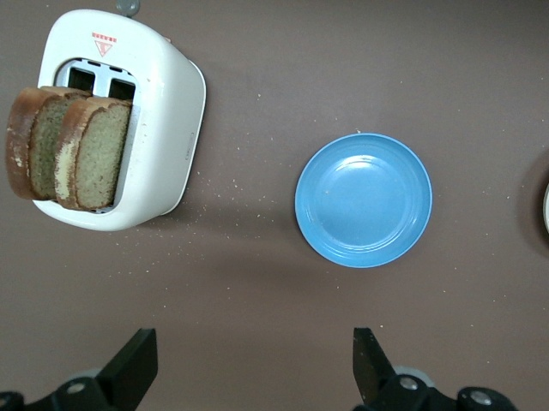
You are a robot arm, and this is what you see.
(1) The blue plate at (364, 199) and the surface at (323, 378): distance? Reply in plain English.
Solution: roughly 30.9 cm
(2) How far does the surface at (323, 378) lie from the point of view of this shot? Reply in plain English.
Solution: About 55.7 cm from the camera.
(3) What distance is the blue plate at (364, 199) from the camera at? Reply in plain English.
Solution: The depth is 49.9 cm.
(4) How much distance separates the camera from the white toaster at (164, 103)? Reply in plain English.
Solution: About 33.7 cm from the camera.
